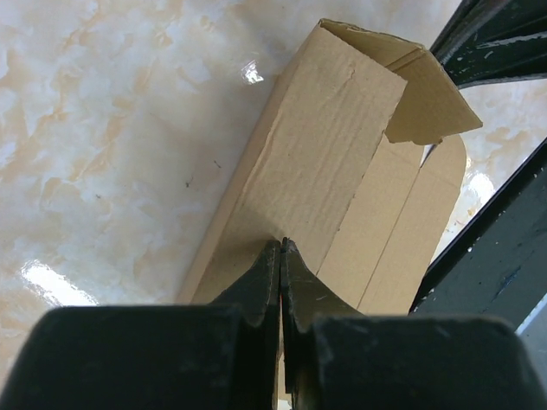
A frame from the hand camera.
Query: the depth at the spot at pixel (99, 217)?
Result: The camera depth at the spot at pixel (99, 217) is 21.1 centimeters.
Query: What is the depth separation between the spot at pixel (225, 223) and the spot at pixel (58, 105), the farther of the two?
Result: Depth-wise, the spot at pixel (58, 105) exceeds the spot at pixel (225, 223) by 4.7 centimeters.
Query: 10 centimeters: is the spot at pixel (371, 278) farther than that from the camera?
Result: yes
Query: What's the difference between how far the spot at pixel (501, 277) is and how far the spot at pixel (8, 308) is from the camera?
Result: The difference in camera distance, the spot at pixel (501, 277) minus the spot at pixel (8, 308), is 12.4 centimeters.
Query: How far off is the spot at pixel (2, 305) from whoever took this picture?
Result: The photo places the spot at pixel (2, 305) at a depth of 20.1 centimeters.
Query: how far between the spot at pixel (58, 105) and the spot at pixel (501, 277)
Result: The 3D distance between the spot at pixel (58, 105) and the spot at pixel (501, 277) comes to 39.5 centimeters.
